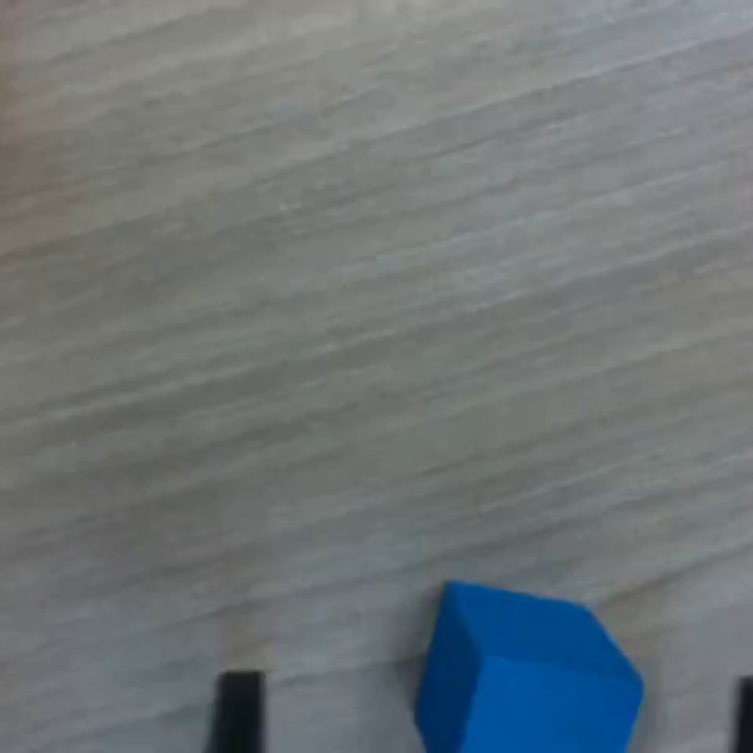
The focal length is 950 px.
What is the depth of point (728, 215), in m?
0.152
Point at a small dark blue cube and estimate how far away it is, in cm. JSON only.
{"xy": [526, 675], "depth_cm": 14.1}
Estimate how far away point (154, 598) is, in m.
0.161
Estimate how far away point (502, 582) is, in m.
0.165
